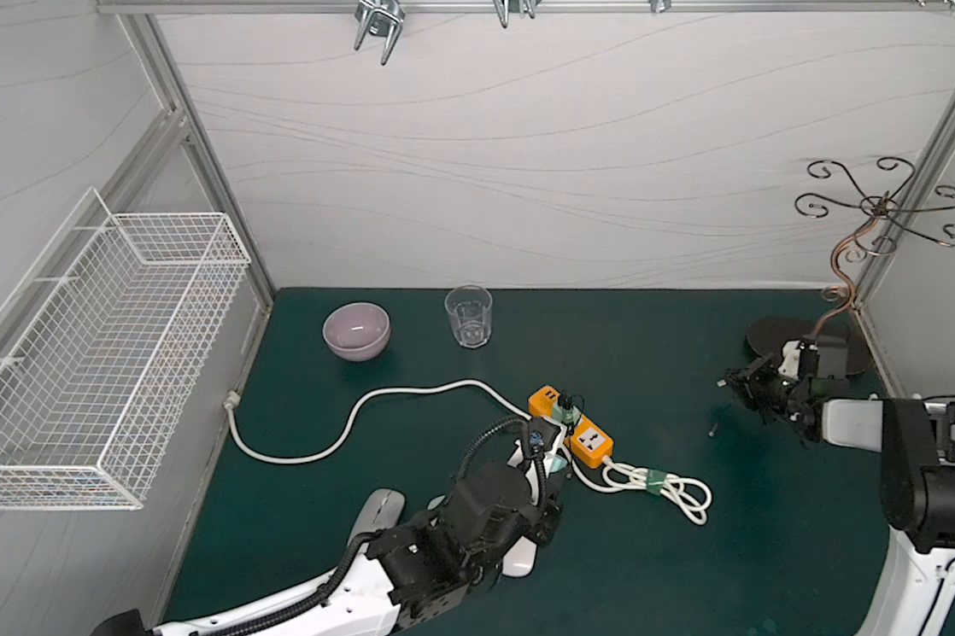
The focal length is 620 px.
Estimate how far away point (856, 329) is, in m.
1.189
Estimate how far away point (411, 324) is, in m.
1.135
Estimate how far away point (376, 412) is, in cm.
106.1
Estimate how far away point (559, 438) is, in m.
0.679
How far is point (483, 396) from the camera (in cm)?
108.4
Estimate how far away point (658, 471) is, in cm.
96.4
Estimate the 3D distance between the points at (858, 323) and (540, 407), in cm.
65.5
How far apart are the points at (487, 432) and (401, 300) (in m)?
0.645
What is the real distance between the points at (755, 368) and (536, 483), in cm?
46.5
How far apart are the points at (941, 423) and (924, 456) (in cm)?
7.1
